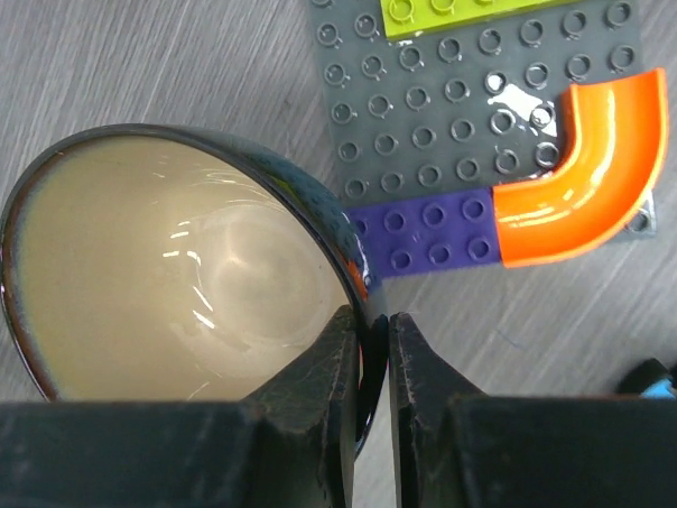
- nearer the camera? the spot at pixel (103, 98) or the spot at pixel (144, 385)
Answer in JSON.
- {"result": "spot at pixel (144, 385)"}
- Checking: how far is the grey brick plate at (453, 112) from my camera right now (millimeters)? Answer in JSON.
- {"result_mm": 191}
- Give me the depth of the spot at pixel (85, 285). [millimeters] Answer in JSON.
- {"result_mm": 167}
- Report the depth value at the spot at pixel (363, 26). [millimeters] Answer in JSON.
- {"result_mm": 197}
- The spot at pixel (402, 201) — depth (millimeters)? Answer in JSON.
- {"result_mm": 197}
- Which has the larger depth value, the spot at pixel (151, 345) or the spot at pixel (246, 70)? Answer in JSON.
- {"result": "spot at pixel (246, 70)"}
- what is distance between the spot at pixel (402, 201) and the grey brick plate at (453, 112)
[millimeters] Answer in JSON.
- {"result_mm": 40}
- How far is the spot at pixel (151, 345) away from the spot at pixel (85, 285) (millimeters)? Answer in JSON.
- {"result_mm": 31}
